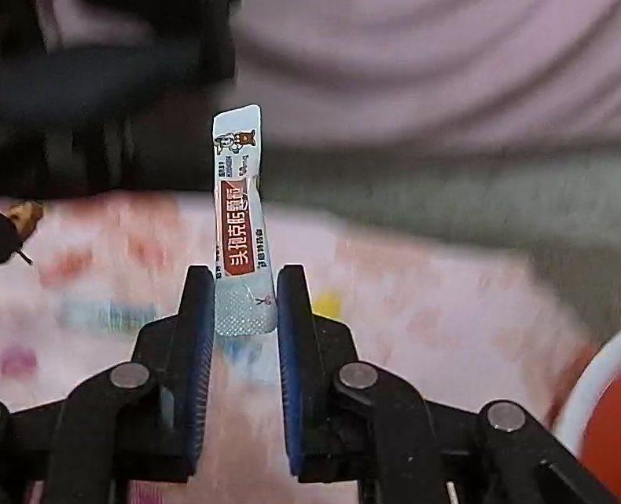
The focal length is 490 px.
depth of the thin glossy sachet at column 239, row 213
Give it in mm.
129 mm or so.
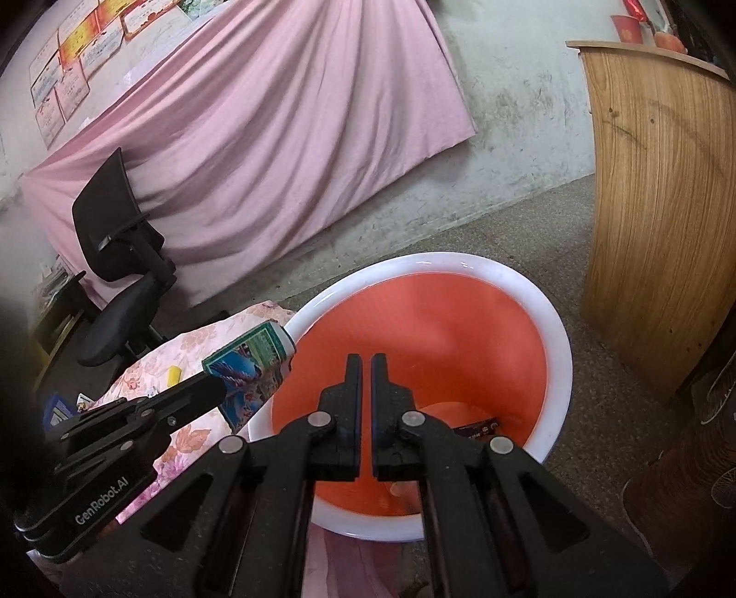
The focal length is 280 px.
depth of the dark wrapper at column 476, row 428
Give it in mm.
371 mm or so.
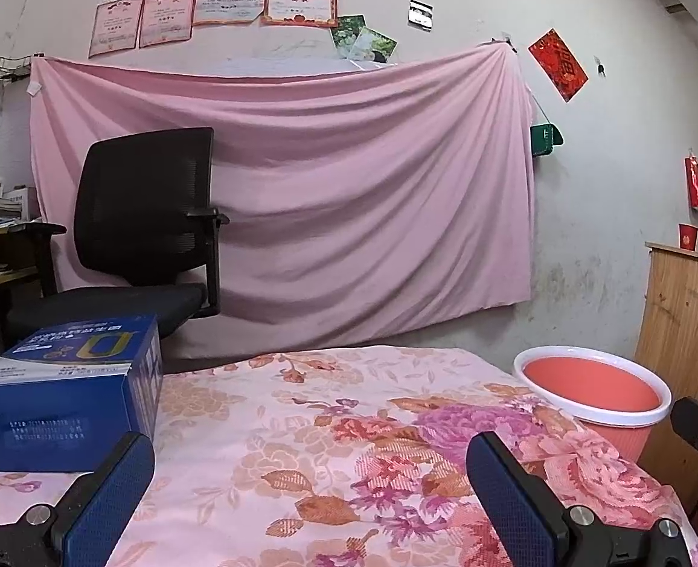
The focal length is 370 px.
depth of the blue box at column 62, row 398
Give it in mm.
176 mm or so.
